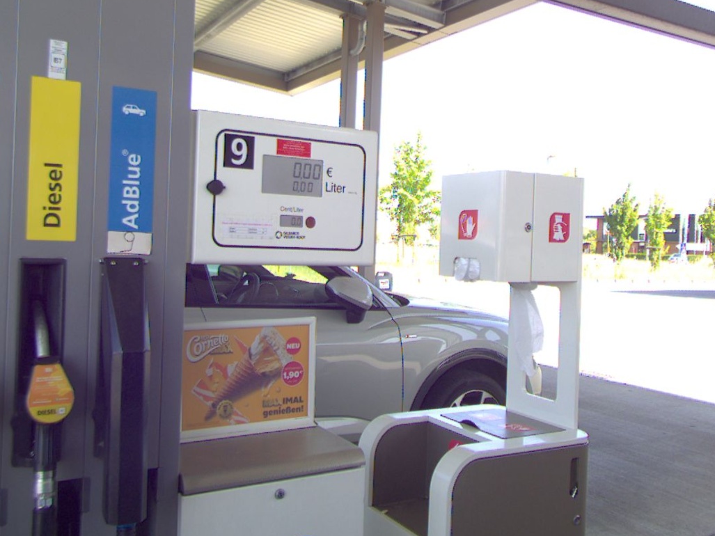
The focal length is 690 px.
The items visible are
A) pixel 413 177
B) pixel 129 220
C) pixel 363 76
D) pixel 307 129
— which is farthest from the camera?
pixel 413 177

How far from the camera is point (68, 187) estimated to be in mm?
1364

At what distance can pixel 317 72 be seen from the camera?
1797 mm

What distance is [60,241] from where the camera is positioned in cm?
132

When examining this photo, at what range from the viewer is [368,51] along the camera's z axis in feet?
6.12

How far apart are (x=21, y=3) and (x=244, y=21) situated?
0.53 metres

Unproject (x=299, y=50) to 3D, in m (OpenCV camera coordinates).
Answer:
(-0.16, -0.56, 1.80)

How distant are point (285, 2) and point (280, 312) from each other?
5.95 ft

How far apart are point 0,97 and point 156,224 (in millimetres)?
374

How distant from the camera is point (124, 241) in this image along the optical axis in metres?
1.46

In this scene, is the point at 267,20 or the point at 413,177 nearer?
the point at 267,20

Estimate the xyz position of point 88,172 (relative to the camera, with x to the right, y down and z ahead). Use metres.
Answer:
(-0.54, -0.18, 1.35)

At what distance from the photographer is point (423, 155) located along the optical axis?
33.3 m

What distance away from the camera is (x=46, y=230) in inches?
50.8

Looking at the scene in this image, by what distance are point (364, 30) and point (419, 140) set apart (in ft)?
107

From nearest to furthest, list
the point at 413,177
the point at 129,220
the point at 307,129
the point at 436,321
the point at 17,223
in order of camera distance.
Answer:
1. the point at 17,223
2. the point at 129,220
3. the point at 307,129
4. the point at 436,321
5. the point at 413,177

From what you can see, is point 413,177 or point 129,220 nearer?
point 129,220

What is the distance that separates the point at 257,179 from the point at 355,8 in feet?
1.61

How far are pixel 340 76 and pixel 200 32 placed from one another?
9088 millimetres

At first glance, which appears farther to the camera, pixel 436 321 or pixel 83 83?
pixel 436 321

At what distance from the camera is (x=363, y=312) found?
12.0 feet

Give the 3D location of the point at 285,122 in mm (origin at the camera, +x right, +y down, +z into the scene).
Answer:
(-167, -320, 1544)

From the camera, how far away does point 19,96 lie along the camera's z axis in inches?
51.5
